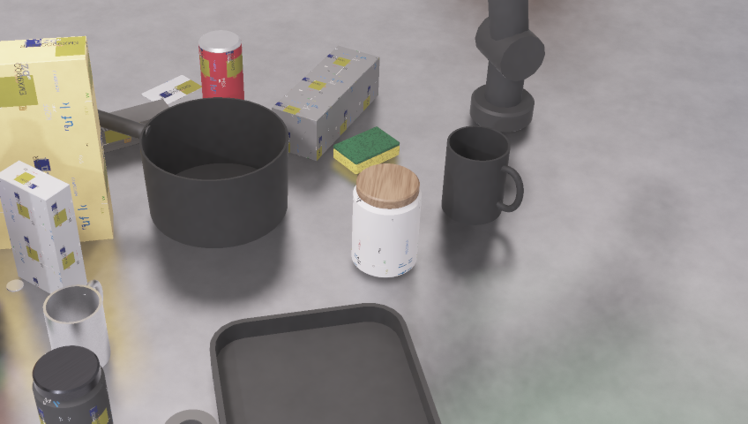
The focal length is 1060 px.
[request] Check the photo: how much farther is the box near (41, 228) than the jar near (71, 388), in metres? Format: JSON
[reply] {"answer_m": 0.22}
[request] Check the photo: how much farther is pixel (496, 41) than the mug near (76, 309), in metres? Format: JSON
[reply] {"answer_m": 0.34}
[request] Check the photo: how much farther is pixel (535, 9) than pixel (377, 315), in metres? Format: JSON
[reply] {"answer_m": 0.69}
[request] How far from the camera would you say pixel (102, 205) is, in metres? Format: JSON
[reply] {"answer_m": 1.40}
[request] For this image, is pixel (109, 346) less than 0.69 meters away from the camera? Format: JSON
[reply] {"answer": false}
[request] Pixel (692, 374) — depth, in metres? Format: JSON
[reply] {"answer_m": 1.28}
